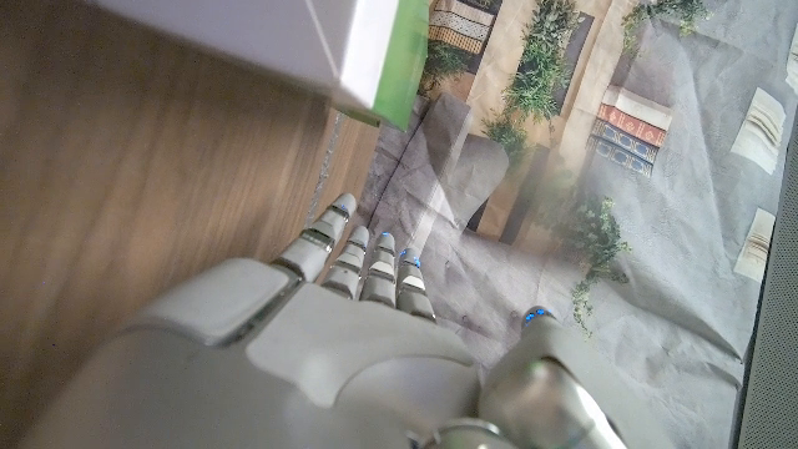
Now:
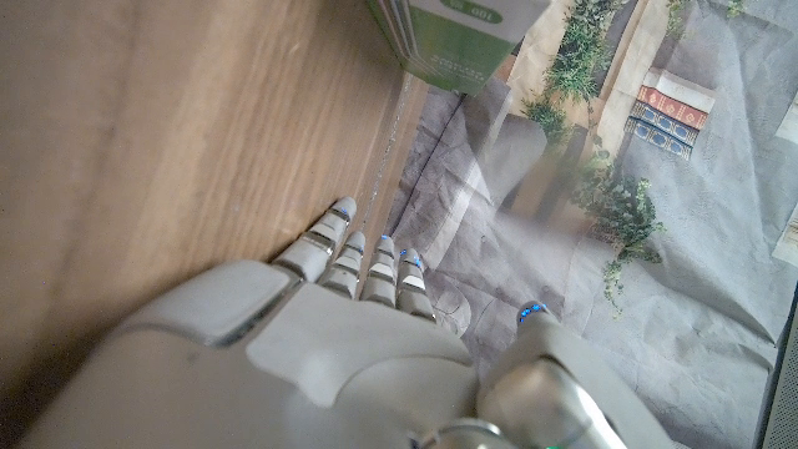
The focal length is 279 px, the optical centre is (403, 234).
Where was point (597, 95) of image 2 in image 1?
[558, 113]
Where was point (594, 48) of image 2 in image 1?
[553, 65]
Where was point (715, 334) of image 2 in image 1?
[683, 353]
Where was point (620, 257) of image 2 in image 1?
[587, 277]
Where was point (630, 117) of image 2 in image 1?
[591, 136]
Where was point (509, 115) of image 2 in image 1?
[469, 135]
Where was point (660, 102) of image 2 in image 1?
[619, 120]
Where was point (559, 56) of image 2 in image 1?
[518, 75]
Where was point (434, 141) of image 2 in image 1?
[394, 163]
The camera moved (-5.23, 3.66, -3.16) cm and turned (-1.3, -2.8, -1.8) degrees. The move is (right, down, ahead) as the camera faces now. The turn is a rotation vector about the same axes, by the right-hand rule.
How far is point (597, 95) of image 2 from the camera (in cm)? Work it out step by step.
Same point in image 1: (558, 113)
Lens distortion: small, but non-square pixels can throw off triangulation
Depth ≈ 56.4 cm
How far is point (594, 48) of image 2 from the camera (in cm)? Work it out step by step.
Same point in image 1: (553, 65)
Lens distortion: small, but non-square pixels can throw off triangulation
Depth ≈ 57.3 cm
